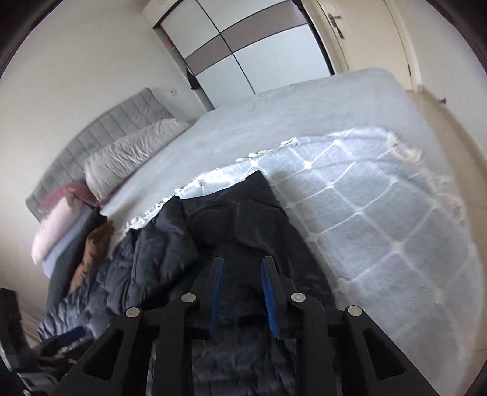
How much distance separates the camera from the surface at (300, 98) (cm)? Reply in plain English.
The surface at (300, 98) is at a depth of 62.8 centimeters.

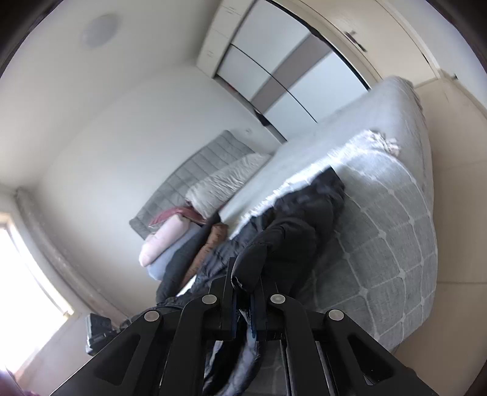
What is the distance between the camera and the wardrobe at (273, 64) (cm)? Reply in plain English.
The distance between the lens and the wardrobe at (273, 64) is 183.4 centimeters.

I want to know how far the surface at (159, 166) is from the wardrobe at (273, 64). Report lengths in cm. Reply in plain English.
The direct distance between the surface at (159, 166) and the wardrobe at (273, 64) works out to 196.8 centimeters.

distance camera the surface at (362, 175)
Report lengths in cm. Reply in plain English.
From where the picture was taken, the surface at (362, 175) is about 38.3 centimeters away.

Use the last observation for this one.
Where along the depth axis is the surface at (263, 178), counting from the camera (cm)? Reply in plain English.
The surface at (263, 178) lies at roughly 137.4 centimeters from the camera.

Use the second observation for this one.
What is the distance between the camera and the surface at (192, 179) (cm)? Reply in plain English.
Along the camera's viewing axis, the surface at (192, 179) is 211.7 centimeters out.

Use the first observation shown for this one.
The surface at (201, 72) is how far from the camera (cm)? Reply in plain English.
The range from the camera to the surface at (201, 72) is 182.5 centimeters.

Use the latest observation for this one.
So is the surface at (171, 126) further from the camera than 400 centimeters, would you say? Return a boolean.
false

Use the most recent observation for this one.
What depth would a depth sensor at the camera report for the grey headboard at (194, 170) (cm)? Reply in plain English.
Looking through the camera, the grey headboard at (194, 170) is about 215.3 centimeters away.

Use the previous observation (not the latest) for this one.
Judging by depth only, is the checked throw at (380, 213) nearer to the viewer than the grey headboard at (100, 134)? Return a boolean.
true

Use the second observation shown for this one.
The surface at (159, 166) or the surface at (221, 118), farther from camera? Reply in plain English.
Measured from the camera, the farther of the surface at (159, 166) and the surface at (221, 118) is the surface at (221, 118).

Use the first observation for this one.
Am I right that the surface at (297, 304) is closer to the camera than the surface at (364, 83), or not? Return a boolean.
true

